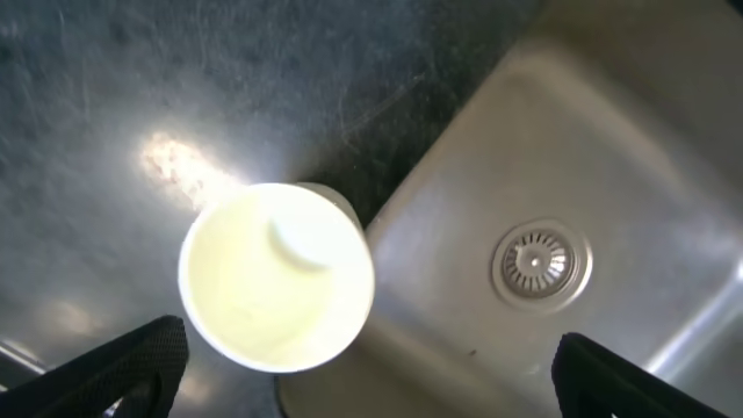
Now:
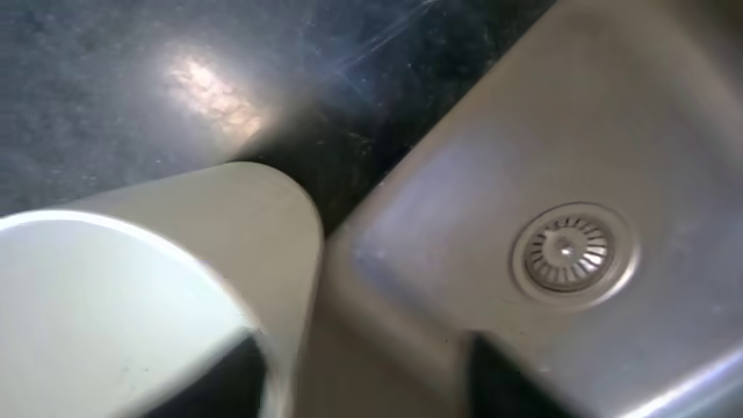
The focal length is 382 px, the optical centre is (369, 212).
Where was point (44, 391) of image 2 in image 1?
[232, 300]
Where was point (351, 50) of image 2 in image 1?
[372, 108]
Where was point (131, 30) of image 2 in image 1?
[232, 106]
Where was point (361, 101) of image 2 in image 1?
[380, 138]
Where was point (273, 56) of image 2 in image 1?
[323, 114]
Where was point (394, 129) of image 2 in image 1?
[402, 154]
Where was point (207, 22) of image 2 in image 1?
[281, 97]
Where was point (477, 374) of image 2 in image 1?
on the gripper
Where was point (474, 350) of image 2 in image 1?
on the gripper
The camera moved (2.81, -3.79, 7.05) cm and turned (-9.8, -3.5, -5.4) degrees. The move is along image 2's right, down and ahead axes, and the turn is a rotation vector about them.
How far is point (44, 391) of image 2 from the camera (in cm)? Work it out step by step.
In image 1: (232, 300)
Lens distortion: small
Corrected for the turn = (232, 300) rotated by (9.8, 3.5, 5.4) degrees = (256, 221)
Shift in x = 256 - 44 = 212 px
Pixels from centre = 256 - 369 = -113 px
Depth = (focal length · move right - pixels from centre · move ahead) / shift = (382 · 2.81 - (-113) · 7.05) / 212 = (1073.42 - (-796.65)) / 212 = 1870.07 / 212 = 8.8 cm
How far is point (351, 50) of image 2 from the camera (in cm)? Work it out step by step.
In image 1: (372, 108)
Lens distortion: small
Corrected for the turn = (372, 108) rotated by (9.8, 3.5, 5.4) degrees = (410, 35)
Shift in x = 410 - 351 = 59 px
Pixels from centre = 410 - 369 = 41 px
Depth = (focal length · move right - pixels from centre · move ahead) / shift = (382 · 2.81 - 41 · 7.05) / 59 = (1073.42 - 289.05) / 59 = 784.37 / 59 = 13.3 cm
